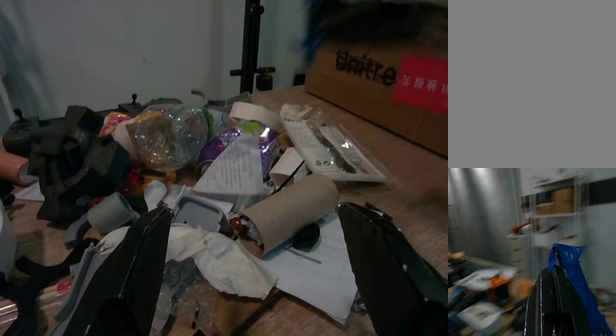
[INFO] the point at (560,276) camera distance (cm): 8
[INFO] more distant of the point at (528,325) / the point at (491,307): point at (491,307)
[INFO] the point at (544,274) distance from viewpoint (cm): 9
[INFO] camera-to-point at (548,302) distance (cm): 7
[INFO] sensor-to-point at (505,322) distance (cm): 44
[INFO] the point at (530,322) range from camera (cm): 6
